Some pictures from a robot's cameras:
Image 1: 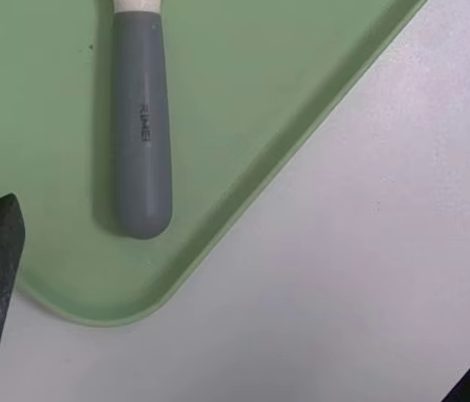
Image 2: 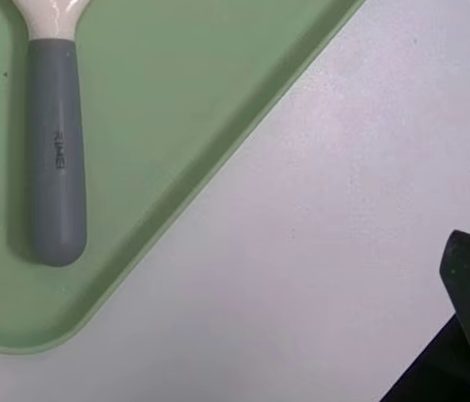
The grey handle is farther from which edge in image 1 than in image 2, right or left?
Left.
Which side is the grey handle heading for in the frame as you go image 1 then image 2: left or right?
Left.
